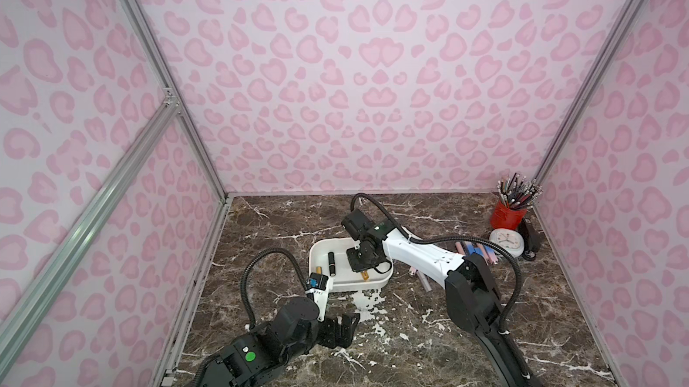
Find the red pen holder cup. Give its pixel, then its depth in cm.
(502, 217), 106.1 cm
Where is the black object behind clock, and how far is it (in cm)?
(532, 238), 104.2 cm
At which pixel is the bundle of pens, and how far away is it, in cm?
(515, 192), 104.9 cm
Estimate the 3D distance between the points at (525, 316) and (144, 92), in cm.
120.4
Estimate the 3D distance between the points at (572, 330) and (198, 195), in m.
1.236
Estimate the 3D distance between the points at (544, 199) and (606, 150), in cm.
32.0
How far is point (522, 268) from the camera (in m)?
1.030
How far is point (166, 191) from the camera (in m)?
0.954
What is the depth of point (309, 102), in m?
1.004
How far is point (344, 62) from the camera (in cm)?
91.7
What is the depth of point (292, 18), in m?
0.831
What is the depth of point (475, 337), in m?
0.641
